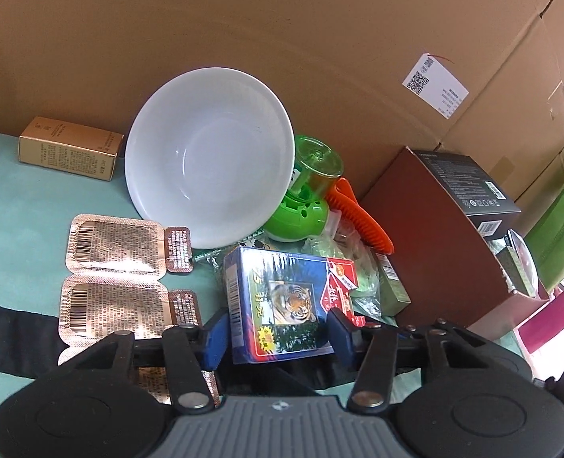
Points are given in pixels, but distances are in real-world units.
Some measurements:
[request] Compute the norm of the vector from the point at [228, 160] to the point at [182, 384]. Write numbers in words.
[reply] sixteen centimetres
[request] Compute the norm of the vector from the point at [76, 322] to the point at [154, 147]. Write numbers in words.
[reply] thirteen centimetres
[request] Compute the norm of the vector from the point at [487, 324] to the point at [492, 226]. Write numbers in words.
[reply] ten centimetres
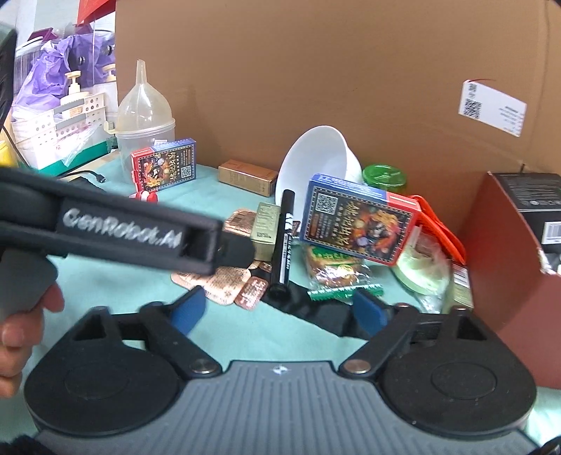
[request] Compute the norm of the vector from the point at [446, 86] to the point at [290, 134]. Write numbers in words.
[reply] twenty centimetres
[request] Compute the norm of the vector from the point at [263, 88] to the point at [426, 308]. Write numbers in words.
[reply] thirty centimetres
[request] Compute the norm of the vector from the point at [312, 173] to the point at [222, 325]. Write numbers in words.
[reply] twenty centimetres
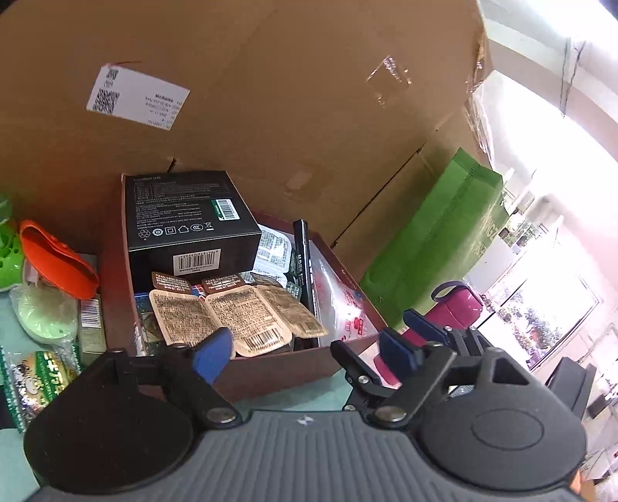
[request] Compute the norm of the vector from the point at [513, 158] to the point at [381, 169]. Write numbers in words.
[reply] one hundred eighty-eight centimetres
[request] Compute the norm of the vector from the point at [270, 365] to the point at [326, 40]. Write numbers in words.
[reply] twenty-nine centimetres
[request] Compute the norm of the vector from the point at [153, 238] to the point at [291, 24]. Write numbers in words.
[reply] twenty-one centimetres
